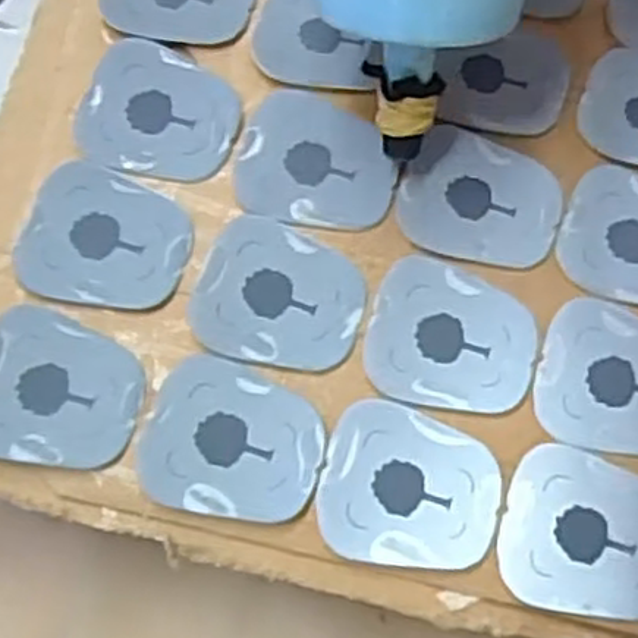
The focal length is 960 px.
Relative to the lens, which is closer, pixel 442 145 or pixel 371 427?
pixel 371 427

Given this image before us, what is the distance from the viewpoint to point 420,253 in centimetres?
23.0

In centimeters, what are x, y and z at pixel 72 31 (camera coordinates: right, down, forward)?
(-6.4, -7.5, 24.2)

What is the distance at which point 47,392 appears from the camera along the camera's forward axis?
0.702ft

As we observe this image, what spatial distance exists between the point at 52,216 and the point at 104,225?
0.01 m

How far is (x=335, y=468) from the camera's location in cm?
21.5

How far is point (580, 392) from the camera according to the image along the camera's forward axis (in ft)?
0.74

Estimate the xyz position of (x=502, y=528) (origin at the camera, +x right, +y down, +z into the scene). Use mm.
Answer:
(40, 45, 216)

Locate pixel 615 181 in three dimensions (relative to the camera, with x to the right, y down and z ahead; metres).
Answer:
(0.074, -0.035, 0.242)

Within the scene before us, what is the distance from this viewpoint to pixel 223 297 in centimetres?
22.2

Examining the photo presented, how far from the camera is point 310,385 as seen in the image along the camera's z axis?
8.64 inches

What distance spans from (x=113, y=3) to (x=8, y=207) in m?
0.06

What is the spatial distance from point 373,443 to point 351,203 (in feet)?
0.19

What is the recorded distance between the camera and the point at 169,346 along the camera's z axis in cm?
22.1

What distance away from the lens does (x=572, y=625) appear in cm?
21.6

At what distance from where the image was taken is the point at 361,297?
0.746 ft

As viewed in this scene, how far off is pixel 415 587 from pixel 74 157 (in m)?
0.13

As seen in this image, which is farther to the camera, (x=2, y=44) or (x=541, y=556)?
(x=2, y=44)

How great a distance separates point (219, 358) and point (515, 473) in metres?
0.07

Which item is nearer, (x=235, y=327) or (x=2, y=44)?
(x=235, y=327)

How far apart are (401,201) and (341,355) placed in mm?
42
